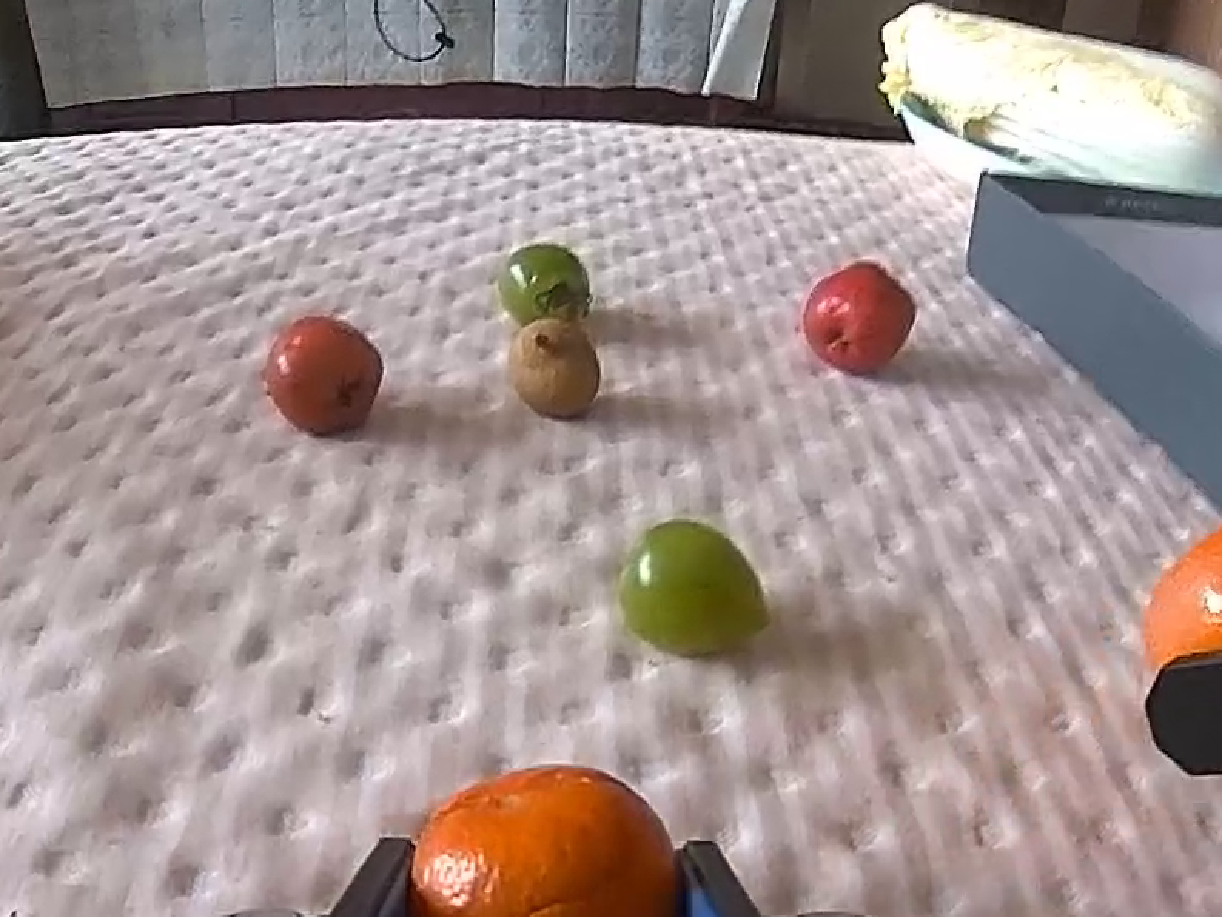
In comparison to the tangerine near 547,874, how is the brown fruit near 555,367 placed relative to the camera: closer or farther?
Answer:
Farther.
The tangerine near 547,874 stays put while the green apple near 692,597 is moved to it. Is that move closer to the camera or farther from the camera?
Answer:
Closer.
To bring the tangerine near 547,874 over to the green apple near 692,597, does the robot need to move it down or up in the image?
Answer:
Up.
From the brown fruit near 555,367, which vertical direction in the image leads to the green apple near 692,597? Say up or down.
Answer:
Down.
